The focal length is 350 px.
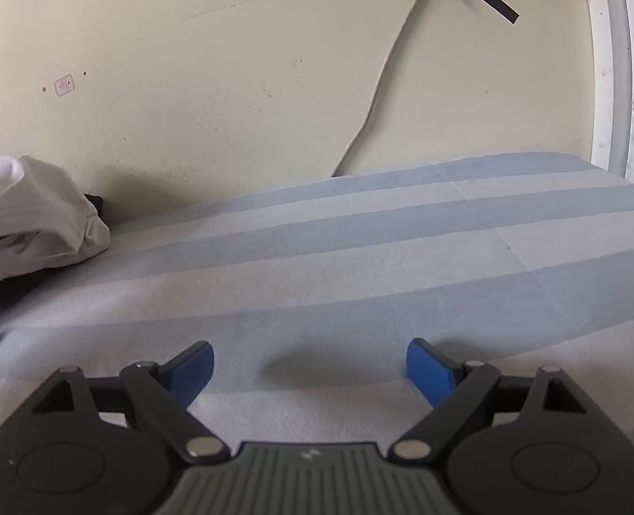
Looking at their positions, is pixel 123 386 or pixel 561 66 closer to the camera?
pixel 123 386

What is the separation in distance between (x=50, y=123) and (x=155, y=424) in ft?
1.553

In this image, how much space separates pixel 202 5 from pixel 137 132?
0.163m

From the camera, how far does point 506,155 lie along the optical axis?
34.2 cm

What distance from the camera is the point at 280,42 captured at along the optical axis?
30.7cm

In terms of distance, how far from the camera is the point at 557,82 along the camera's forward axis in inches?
11.81

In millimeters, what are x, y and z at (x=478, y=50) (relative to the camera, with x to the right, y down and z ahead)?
(174, -226, 298)

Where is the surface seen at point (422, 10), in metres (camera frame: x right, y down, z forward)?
(0.109, -0.260, 0.283)

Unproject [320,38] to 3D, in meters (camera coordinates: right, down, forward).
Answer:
(0.003, -0.224, 0.305)

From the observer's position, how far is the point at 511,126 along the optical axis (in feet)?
1.078

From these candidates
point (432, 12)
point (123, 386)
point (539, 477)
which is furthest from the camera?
point (432, 12)

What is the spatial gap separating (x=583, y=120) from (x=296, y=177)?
0.369 metres

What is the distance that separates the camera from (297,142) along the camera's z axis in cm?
35.2

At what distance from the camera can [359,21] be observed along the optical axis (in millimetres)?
294

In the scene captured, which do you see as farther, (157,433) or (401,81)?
(401,81)

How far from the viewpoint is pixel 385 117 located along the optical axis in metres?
0.337

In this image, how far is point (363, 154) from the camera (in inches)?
13.92

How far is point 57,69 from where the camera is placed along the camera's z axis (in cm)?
30.2

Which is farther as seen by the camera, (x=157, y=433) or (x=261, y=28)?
(x=261, y=28)

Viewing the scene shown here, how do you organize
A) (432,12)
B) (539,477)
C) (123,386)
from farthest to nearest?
(432,12), (123,386), (539,477)

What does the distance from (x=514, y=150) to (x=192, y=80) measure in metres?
0.367

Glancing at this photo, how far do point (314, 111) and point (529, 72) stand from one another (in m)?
0.254

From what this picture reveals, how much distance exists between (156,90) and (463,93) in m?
0.336
